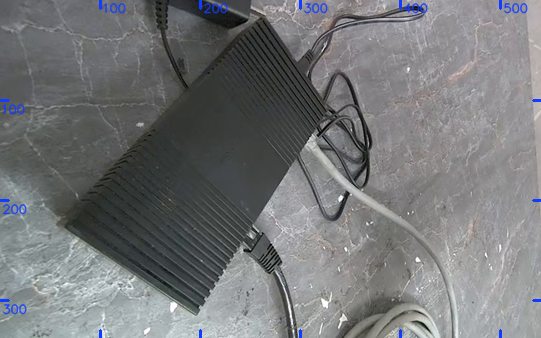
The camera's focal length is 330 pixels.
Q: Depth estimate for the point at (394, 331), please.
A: approximately 28.0 centimetres
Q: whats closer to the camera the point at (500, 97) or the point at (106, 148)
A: the point at (106, 148)
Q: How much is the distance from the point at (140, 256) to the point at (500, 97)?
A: approximately 50.1 centimetres
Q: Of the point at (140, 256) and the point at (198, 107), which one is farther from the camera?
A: the point at (198, 107)
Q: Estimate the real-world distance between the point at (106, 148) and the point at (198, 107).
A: approximately 4.7 centimetres
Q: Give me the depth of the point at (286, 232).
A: approximately 22.3 centimetres
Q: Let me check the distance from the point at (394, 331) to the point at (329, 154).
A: approximately 16.9 centimetres
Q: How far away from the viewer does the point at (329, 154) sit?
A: approximately 24.9 centimetres
